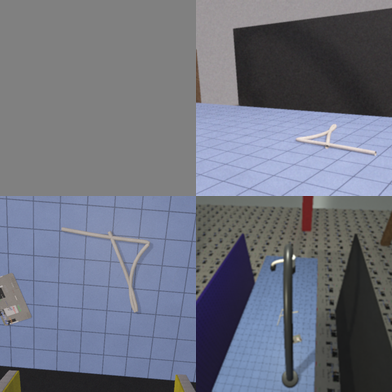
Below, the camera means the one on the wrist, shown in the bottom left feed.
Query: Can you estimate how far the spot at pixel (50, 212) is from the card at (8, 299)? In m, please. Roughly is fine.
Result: Close to 0.17 meters.
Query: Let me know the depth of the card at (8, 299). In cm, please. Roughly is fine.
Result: Its depth is about 44 centimeters.
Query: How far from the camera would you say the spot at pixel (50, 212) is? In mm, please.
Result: Close to 400 millimeters.
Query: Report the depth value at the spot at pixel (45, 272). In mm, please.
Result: The spot at pixel (45, 272) sits about 425 millimeters away.
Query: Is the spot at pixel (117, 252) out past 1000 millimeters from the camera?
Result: no
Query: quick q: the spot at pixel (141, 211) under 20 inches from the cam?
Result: yes
